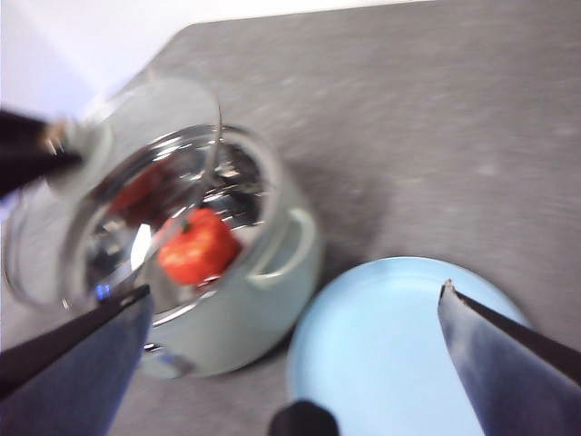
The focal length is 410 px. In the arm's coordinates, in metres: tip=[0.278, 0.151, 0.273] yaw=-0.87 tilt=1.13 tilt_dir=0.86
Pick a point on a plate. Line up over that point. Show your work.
Plate: pixel (381, 350)
Spot straight below the gripper: below the picture
Offset right in the picture: about -0.003 m
Offset up in the picture: about 0.088 m
Picture right, in the arm's axes = (cos(yaw), sin(yaw)) = (cos(-0.87), sin(-0.87)) = (0.645, -0.764)
Picture up, in the arm's axes = (-sin(yaw), cos(yaw)) = (0.764, 0.645)
Move = offset right * picture right + offset up * picture up = -0.003 * (0.645, -0.764) + 0.088 * (0.764, 0.645) = (0.065, 0.059) m
Target = tip + move = (0.278, 0.151) + (0.065, 0.059) = (0.343, 0.210) m
Distance to move = sqrt(0.065^2 + 0.059^2) = 0.088 m
Lined up already (within 0.02 m)? 0.088 >= 0.02, so no
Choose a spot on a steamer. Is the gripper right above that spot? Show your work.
Steamer: pixel (267, 294)
Spot straight below the gripper: below the picture
Offset right in the picture: about -0.079 m
Offset up in the picture: about 0.109 m
Picture right, in the arm's axes = (cos(yaw), sin(yaw)) = (cos(-0.87), sin(-0.87)) = (0.645, -0.764)
Picture up, in the arm's axes = (-sin(yaw), cos(yaw)) = (0.764, 0.645)
Move = offset right * picture right + offset up * picture up = -0.079 * (0.645, -0.764) + 0.109 * (0.764, 0.645) = (0.032, 0.131) m
Target = tip + move = (0.278, 0.151) + (0.032, 0.131) = (0.310, 0.282) m
Distance to move = sqrt(0.032^2 + 0.131^2) = 0.135 m
Lined up (within 0.02 m)? 0.135 >= 0.02, so no
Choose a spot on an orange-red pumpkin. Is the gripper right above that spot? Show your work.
Orange-red pumpkin: pixel (195, 247)
Spot straight below the gripper: below the picture
Offset right in the picture: about -0.148 m
Offset up in the picture: about 0.164 m
Picture right, in the arm's axes = (cos(yaw), sin(yaw)) = (cos(-0.87), sin(-0.87)) = (0.645, -0.764)
Picture up, in the arm's axes = (-sin(yaw), cos(yaw)) = (0.764, 0.645)
Move = offset right * picture right + offset up * picture up = -0.148 * (0.645, -0.764) + 0.164 * (0.764, 0.645) = (0.030, 0.219) m
Target = tip + move = (0.278, 0.151) + (0.030, 0.219) = (0.308, 0.370) m
Distance to move = sqrt(0.030^2 + 0.219^2) = 0.221 m
Lined up (within 0.02 m)? 0.221 >= 0.02, so no
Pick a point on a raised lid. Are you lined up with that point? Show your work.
Raised lid: pixel (137, 163)
Spot straight below the gripper: below the picture
Offset right in the picture: about -0.217 m
Offset up in the picture: about 0.267 m
Picture right, in the arm's axes = (cos(yaw), sin(yaw)) = (cos(-0.87), sin(-0.87)) = (0.645, -0.764)
Picture up, in the arm's axes = (-sin(yaw), cos(yaw)) = (0.764, 0.645)
Move = offset right * picture right + offset up * picture up = -0.217 * (0.645, -0.764) + 0.267 * (0.764, 0.645) = (0.064, 0.338) m
Target = tip + move = (0.278, 0.151) + (0.064, 0.338) = (0.342, 0.489) m
Distance to move = sqrt(0.064^2 + 0.338^2) = 0.344 m
Lined up (within 0.02 m)? 0.344 >= 0.02, so no
